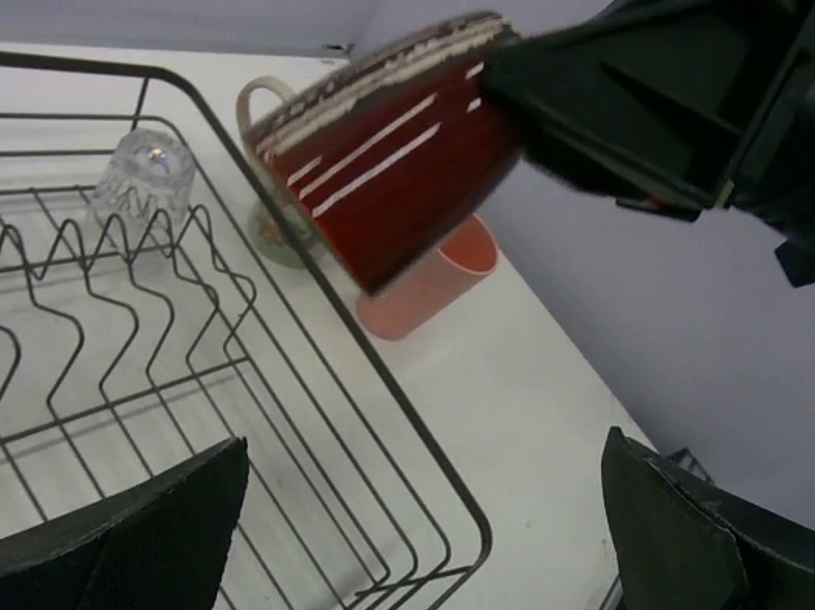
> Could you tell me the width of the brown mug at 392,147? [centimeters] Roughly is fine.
About 7 cm
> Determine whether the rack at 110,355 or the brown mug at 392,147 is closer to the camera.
The brown mug
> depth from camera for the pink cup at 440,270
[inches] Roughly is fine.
About 20 in
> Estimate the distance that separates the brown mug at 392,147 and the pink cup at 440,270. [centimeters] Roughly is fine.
About 34 cm
